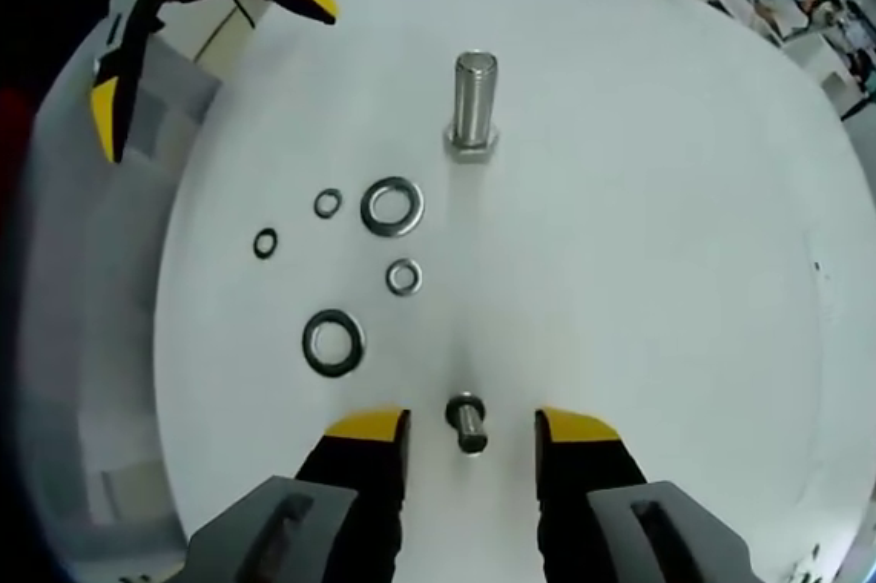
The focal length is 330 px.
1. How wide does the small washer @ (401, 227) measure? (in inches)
Around 1.4 in.
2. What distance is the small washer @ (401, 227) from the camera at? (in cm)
Around 17.4 cm.
